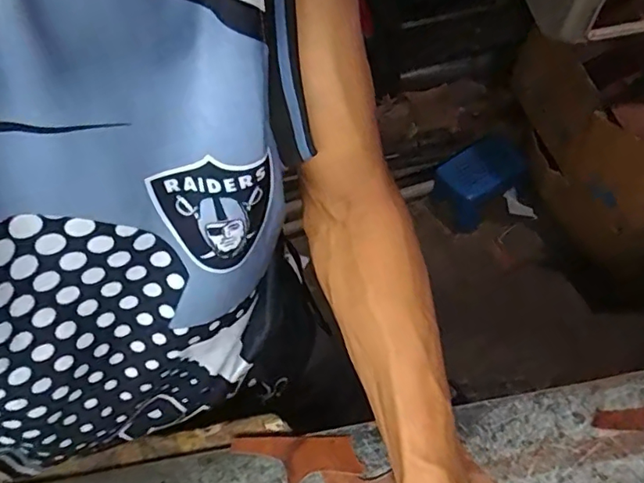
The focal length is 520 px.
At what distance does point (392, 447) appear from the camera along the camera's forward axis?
13.53 inches

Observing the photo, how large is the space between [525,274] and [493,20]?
0.842 metres

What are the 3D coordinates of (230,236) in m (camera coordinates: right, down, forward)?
(-0.046, -0.002, 0.273)

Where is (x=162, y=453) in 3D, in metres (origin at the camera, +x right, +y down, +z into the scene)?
(-0.126, 0.170, 0.433)

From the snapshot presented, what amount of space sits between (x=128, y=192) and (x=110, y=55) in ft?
0.217

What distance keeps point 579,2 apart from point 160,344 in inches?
44.84

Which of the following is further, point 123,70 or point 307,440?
point 307,440

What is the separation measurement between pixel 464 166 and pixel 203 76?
1624 mm

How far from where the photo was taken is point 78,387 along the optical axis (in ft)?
1.022

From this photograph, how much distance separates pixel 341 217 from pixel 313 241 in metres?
0.033

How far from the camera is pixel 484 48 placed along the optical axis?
173.1 centimetres

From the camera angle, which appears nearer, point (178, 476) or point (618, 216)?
point (178, 476)

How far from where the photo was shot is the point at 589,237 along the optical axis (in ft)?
4.738

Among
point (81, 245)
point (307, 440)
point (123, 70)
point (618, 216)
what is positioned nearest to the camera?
point (123, 70)

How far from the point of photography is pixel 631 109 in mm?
1273

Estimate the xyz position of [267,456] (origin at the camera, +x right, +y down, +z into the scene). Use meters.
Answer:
(-0.041, 0.168, 0.415)

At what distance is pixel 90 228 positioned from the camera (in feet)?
0.827

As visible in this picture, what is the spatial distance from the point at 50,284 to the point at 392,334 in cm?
19.7

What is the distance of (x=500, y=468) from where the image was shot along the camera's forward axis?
39.6cm

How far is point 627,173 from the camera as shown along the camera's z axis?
4.242ft

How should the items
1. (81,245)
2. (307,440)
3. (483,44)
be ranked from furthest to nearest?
(483,44) → (307,440) → (81,245)

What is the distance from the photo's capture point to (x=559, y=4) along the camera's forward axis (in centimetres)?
113.1

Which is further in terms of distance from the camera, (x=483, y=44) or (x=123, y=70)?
(x=483, y=44)
